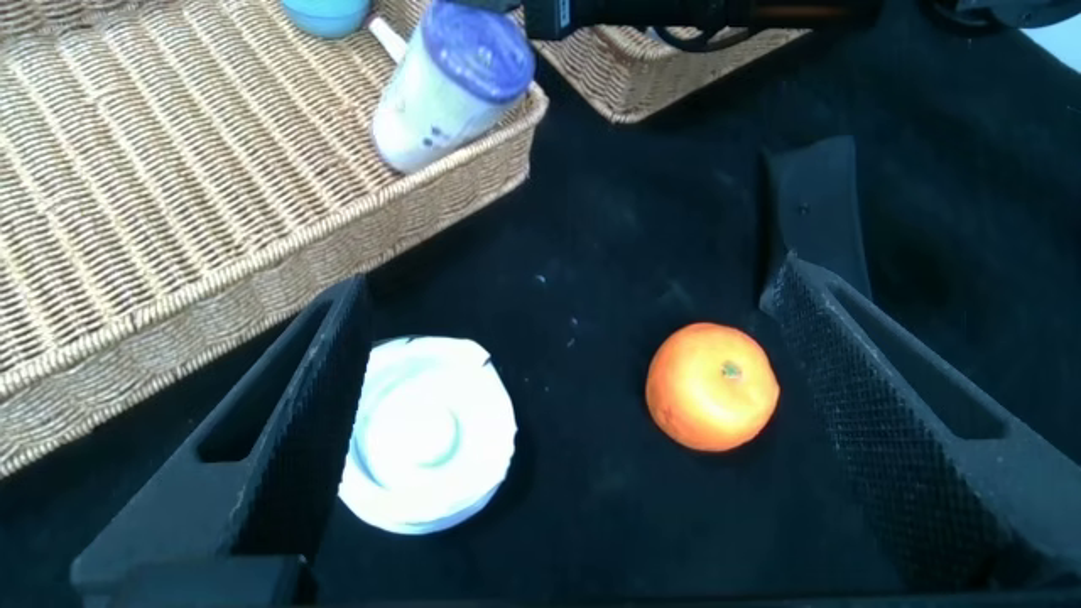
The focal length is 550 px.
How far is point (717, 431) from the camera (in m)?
0.303
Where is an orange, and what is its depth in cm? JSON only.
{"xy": [711, 385], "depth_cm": 30.3}
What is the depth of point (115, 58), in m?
0.387
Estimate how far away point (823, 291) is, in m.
0.108
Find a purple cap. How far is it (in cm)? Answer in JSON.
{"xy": [475, 41], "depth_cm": 29.2}
